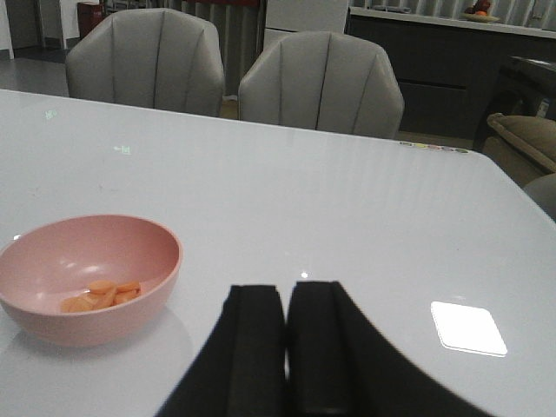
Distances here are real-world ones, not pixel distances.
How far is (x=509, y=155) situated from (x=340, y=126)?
613 mm

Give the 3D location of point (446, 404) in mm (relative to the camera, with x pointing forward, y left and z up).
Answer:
(72, -29, -34)

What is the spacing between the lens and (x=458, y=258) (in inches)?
19.69

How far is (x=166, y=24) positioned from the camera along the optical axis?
1364 mm

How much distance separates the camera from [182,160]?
68.0 centimetres

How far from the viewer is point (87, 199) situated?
53.4cm

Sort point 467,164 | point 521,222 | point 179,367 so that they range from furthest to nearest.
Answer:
point 467,164
point 521,222
point 179,367

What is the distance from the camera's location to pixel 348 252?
1.593 feet

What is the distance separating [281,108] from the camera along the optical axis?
1312 mm

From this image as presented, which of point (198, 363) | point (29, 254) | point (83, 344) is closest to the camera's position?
point (198, 363)

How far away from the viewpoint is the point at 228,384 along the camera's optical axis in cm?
8.1

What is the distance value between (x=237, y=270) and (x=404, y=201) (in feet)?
1.006

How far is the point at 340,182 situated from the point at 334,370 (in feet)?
1.939

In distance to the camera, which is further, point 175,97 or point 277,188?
point 175,97

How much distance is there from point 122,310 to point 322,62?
3.815 ft

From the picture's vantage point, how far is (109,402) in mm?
286

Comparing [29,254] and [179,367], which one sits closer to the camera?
[179,367]

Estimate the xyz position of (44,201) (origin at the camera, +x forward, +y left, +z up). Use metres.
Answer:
(0.516, 0.276, -0.004)

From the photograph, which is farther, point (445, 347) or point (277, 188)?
point (277, 188)

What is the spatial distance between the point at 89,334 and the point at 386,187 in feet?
1.626

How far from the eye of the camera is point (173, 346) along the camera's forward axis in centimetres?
33.4

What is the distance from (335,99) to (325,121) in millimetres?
72

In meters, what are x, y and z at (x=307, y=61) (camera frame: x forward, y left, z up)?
(1.303, -0.099, 0.417)
